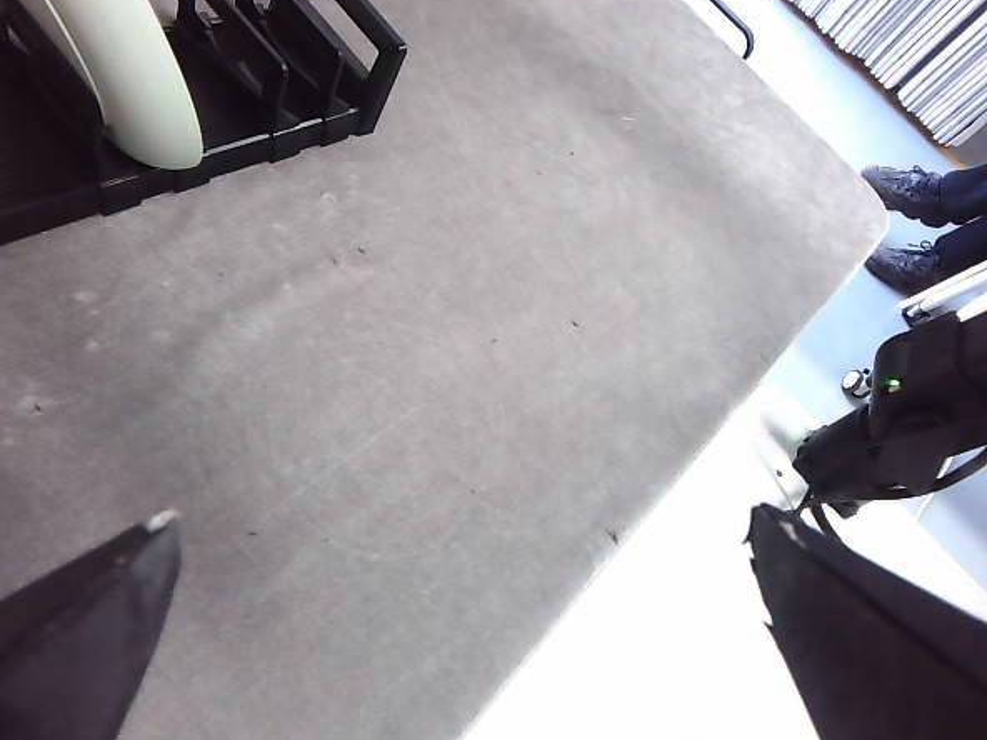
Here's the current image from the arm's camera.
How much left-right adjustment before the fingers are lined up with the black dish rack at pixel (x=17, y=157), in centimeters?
left 25.5 centimeters
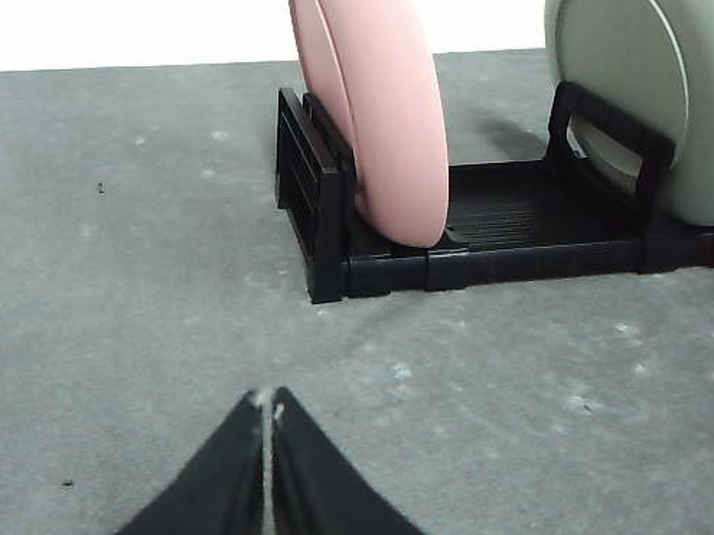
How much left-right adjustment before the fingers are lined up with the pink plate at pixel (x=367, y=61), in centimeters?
right 3.9 centimeters
